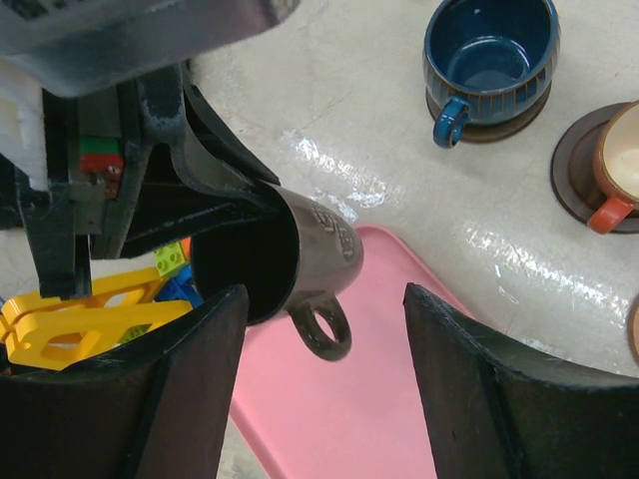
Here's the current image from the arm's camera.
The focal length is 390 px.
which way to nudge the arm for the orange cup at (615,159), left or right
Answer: right
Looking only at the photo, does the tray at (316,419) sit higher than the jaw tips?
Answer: no
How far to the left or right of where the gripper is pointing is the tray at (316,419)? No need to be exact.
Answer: left: 8 millimetres
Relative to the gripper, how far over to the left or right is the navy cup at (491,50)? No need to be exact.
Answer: right: 125 millimetres
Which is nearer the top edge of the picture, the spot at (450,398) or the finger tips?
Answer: the finger tips
